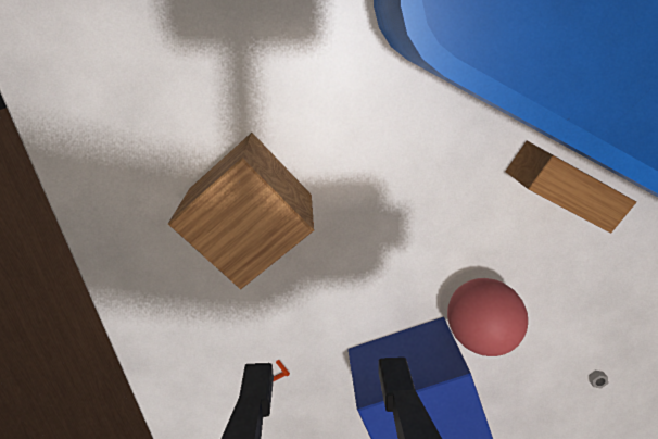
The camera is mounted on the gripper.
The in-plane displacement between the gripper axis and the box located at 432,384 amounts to 58 millimetres right and 71 millimetres down.
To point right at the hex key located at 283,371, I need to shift 21 millimetres left and 100 millimetres down.
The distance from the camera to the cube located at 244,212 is 202 millimetres.
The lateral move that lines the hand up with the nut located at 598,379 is 182 millimetres right.
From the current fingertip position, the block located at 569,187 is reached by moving 120 millimetres right, 30 millimetres up and 89 millimetres forward.
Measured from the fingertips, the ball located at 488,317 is 123 millimetres away.
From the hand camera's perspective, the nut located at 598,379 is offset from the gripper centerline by 114 millimetres down.
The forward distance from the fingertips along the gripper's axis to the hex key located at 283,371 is 111 millimetres.
